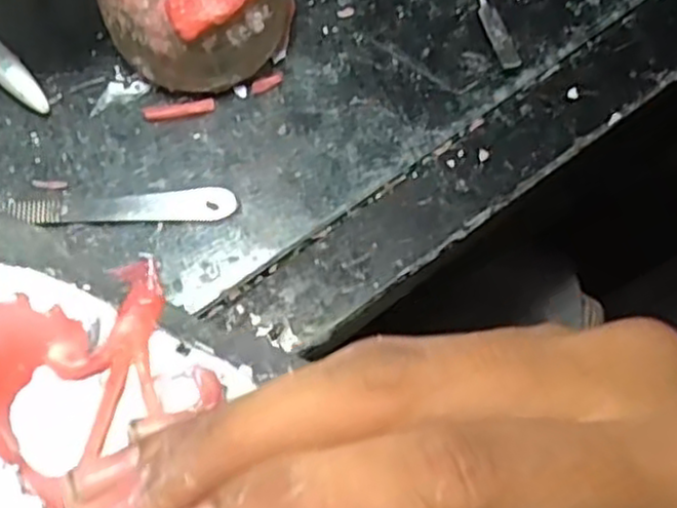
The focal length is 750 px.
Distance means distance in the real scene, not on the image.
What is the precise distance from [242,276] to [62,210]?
0.077 m

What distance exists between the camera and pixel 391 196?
1.006 feet

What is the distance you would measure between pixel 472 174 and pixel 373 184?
40mm

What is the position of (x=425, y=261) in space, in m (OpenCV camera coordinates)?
(0.033, 0.002, 0.296)

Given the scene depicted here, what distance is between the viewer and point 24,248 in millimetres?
196

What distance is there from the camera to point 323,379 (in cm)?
13.3

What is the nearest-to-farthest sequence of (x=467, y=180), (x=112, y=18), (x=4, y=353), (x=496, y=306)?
1. (x=4, y=353)
2. (x=112, y=18)
3. (x=467, y=180)
4. (x=496, y=306)

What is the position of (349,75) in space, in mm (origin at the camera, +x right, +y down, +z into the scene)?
(4, -77, 318)

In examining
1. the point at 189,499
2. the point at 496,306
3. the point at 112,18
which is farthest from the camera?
the point at 496,306

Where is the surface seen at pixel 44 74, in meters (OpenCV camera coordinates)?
(-0.126, -0.077, 0.308)

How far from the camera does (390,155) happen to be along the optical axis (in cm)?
30.9

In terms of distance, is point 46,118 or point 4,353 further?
point 46,118

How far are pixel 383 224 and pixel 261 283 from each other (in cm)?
5.4

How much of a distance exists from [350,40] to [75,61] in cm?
12.0

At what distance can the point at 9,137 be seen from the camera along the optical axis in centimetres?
30.1

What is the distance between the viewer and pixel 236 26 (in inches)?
10.87

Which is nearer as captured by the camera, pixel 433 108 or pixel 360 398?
pixel 360 398

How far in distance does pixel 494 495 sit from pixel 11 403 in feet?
0.369

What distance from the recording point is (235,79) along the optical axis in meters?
0.309

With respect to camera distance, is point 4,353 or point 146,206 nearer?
point 4,353

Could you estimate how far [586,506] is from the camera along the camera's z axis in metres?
0.118

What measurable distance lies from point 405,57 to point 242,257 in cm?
11.2

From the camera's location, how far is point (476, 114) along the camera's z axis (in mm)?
317
